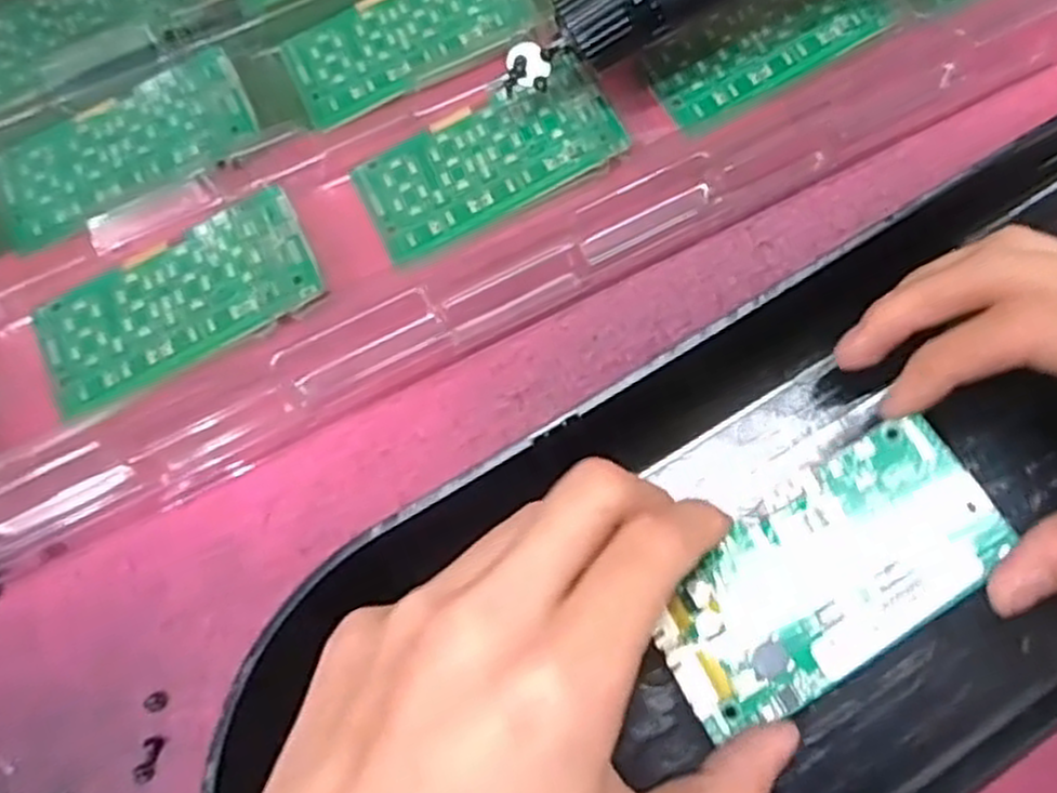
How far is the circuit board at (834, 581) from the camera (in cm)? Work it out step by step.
Edges: (672, 675), (968, 470)
Real span ≈ 9.7 cm
Span in the image = sqrt((968 - 672)^2 + (675 - 470)^2) = 360 px
Focal length ≈ 860 px
Depth = focal length * real span / span in the image = 860 * 9.7 / 360 = 23.2 cm
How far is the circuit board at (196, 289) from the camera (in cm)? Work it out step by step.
Edges: (49, 372), (306, 237)
Real span ≈ 9.9 cm
Span in the image = sqrt((306 - 49)^2 + (372 - 237)^2) = 290 px
Depth = focal length * real span / span in the image = 860 * 9.9 / 290 = 29.4 cm
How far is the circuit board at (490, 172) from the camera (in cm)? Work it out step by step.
Edges: (372, 221), (606, 99)
Real span ≈ 9.5 cm
Span in the image = sqrt((606 - 372)^2 + (221 - 99)^2) = 264 px
Depth = focal length * real span / span in the image = 860 * 9.5 / 264 = 30.9 cm
